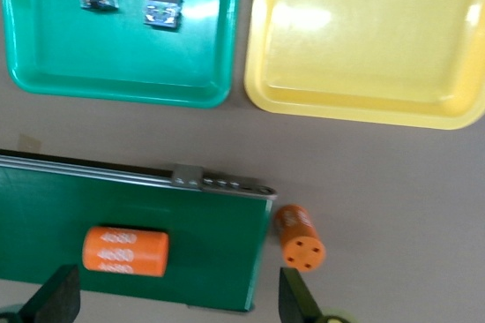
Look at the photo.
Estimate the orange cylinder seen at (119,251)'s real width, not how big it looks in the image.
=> About 4.6 centimetres across.
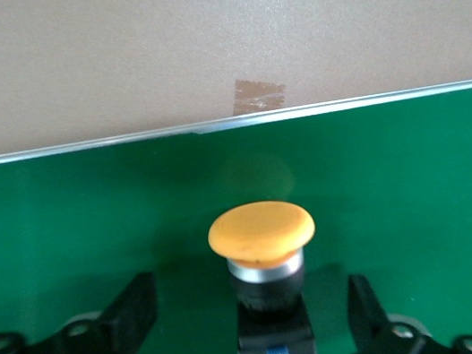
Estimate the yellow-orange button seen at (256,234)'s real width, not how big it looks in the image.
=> About 3.9 centimetres across.
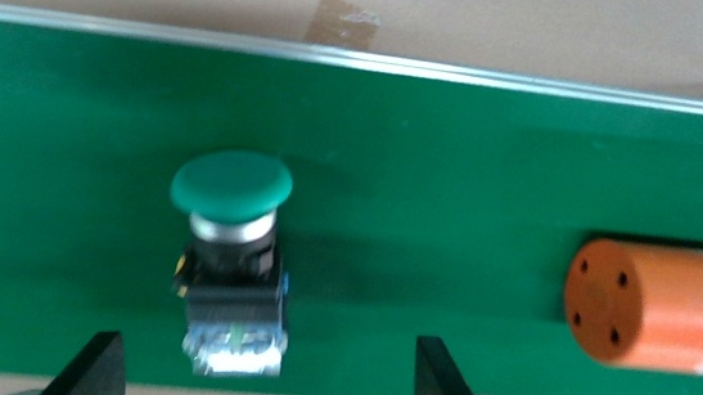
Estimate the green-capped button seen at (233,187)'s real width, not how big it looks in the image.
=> About 3.9 centimetres across.
